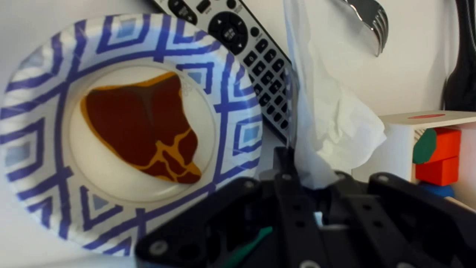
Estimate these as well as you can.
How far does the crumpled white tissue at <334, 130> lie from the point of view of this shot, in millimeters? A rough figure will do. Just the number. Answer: 153
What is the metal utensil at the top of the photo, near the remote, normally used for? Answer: Eating food
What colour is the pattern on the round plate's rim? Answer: Blue
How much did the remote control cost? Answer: Can't tell from the photo
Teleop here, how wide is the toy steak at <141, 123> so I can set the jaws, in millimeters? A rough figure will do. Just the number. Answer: 60
